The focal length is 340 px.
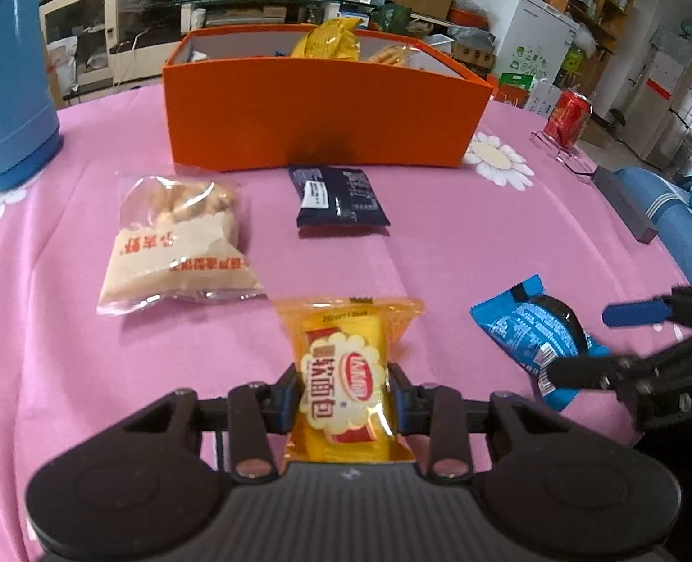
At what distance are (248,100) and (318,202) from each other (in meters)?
0.096

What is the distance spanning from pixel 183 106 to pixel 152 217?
3.81 inches

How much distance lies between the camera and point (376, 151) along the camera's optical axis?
0.288 meters

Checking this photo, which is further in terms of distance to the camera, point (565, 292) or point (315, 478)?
point (565, 292)

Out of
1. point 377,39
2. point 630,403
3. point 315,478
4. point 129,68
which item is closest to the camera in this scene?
point 315,478

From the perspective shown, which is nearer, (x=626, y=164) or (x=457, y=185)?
(x=457, y=185)

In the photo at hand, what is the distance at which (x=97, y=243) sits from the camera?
197 millimetres

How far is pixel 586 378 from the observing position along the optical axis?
12.9 cm

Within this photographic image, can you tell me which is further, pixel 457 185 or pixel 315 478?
pixel 457 185

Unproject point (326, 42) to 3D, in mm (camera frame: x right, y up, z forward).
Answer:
(-19, 217, 248)

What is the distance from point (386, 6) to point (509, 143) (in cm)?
125.4

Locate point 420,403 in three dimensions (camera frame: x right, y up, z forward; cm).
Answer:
(2.4, -3.9, 10.0)

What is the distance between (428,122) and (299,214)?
0.152 m

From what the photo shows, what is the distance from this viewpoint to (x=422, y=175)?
1.017ft

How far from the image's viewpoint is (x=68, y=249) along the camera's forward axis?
0.616ft

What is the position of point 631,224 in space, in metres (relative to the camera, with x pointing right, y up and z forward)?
(0.431, 0.089, 0.363)

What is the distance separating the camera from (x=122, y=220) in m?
0.162

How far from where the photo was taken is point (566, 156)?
18.34 inches

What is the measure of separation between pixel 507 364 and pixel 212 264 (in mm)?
188

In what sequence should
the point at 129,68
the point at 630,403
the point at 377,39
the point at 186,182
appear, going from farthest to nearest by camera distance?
the point at 129,68 → the point at 377,39 → the point at 186,182 → the point at 630,403

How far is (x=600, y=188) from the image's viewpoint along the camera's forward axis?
1.376 feet

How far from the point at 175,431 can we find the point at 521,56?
2.137 meters

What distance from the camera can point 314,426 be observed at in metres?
0.116
